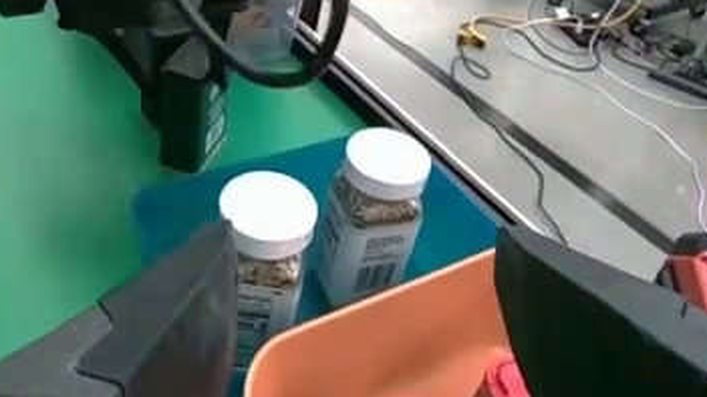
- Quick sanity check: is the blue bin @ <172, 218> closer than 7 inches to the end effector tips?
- Nope
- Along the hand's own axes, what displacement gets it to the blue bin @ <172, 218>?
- 3.6 inches to the left / 4.7 inches down / 9.3 inches forward
